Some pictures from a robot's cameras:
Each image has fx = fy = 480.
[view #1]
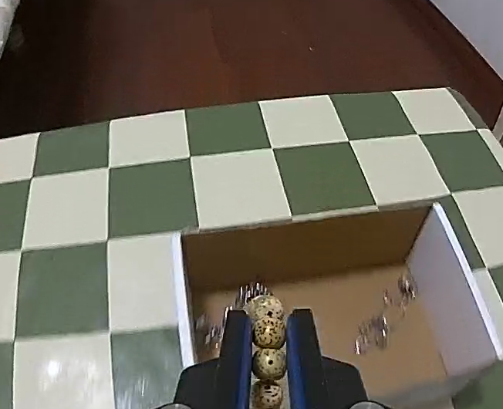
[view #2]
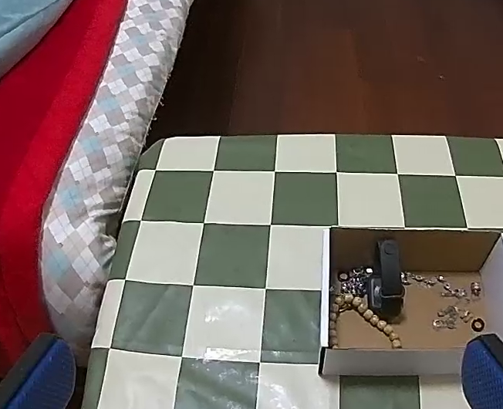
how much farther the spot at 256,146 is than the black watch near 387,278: 7 in
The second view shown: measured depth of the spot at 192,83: 55 in
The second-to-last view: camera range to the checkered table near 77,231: 14 in
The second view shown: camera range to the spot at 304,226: 20 in
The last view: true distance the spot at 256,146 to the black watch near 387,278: 10 in
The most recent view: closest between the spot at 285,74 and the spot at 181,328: The spot at 181,328
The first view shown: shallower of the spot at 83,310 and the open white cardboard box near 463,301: The open white cardboard box near 463,301
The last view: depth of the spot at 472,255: 17 in
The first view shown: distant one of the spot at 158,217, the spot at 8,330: The spot at 158,217
